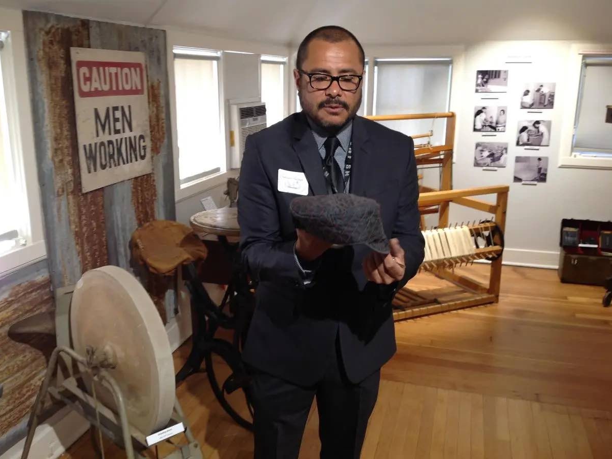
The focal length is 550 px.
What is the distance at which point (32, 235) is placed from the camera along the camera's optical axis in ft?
6.60

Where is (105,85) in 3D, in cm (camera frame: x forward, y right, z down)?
(235, -86, -62)

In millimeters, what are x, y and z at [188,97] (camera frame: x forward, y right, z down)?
(3363, -722, -811)

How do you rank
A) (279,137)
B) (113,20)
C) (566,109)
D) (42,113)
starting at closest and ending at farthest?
(279,137) < (42,113) < (113,20) < (566,109)

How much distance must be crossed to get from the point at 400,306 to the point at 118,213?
197cm

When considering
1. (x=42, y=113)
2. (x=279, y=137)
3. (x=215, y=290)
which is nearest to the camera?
(x=279, y=137)

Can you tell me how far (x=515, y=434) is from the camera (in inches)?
94.1

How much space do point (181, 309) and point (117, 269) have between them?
168 centimetres

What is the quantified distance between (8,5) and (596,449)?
9.17 ft

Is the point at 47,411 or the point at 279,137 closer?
the point at 279,137

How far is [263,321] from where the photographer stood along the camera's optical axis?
1364mm

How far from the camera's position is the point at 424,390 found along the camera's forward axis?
8.97ft

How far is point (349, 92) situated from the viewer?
1187 millimetres

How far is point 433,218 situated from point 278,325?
3.72 metres

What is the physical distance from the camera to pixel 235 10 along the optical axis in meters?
3.35

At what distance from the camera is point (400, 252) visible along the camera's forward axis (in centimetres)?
112

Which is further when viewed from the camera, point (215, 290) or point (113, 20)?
point (215, 290)

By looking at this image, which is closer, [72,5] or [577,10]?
[72,5]

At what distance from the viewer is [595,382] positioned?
2.83 m

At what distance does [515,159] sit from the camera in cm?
446

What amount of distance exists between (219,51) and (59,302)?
7.04 feet

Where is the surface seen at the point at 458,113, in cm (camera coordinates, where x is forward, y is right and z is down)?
(450, 126, -96)

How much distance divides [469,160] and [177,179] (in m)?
2.59
